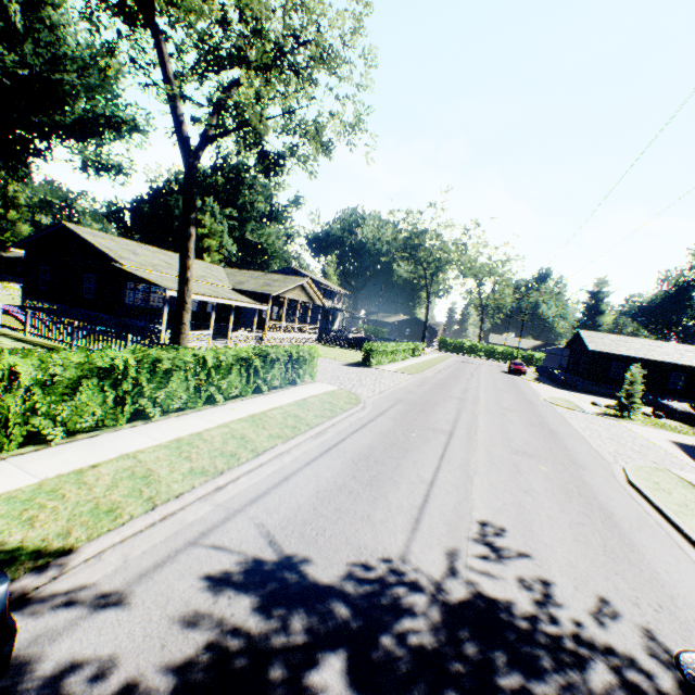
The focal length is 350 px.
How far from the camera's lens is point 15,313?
17547 mm

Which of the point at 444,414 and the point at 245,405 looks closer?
the point at 245,405

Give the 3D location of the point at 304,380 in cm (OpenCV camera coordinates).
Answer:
(-219, 169, 1770)

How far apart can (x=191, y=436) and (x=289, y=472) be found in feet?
8.68

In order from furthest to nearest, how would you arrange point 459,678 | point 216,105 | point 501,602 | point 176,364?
point 216,105 → point 176,364 → point 501,602 → point 459,678

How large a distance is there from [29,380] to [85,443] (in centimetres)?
161

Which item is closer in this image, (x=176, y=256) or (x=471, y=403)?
(x=471, y=403)

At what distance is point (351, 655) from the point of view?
3.62 meters

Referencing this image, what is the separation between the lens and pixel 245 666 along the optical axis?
334cm

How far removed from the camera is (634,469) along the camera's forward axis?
1149 cm

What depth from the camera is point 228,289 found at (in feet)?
101

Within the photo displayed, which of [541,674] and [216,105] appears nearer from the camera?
[541,674]

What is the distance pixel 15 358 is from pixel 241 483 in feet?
15.1

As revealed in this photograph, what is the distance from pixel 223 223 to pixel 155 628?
66013 mm

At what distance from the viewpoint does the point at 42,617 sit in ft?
11.5

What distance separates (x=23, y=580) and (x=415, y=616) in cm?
442

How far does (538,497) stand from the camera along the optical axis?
27.1 ft

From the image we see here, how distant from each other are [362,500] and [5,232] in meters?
86.1

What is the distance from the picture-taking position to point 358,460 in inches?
343

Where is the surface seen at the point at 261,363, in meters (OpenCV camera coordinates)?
(-3.20, 0.58, 12.89)

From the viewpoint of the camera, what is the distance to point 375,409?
46.2ft

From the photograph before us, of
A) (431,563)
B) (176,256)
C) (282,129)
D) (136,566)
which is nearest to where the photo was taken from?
(136,566)

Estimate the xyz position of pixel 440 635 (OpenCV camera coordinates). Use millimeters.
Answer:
(1078, 3348, 4035)
